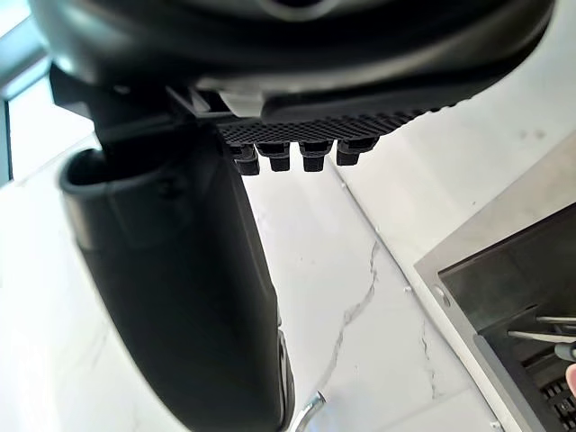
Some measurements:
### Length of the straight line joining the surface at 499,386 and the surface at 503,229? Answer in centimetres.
~17.1 centimetres

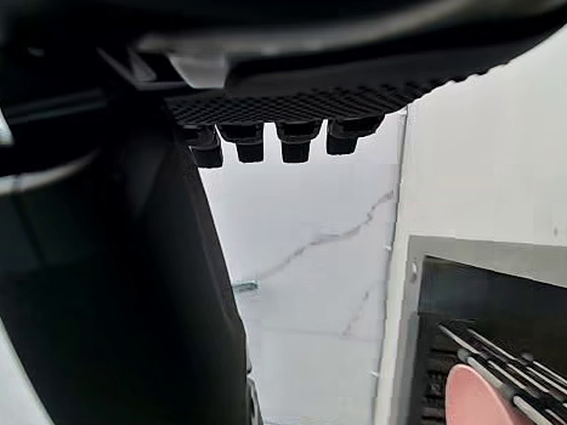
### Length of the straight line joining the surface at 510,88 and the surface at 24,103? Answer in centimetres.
~33.6 centimetres

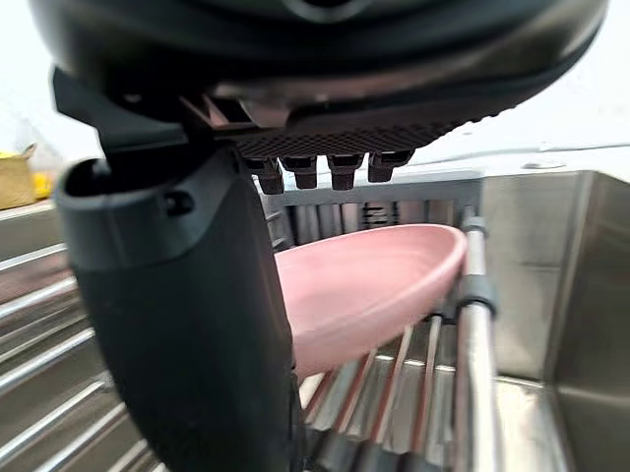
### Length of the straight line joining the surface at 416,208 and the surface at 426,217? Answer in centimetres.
~1.1 centimetres

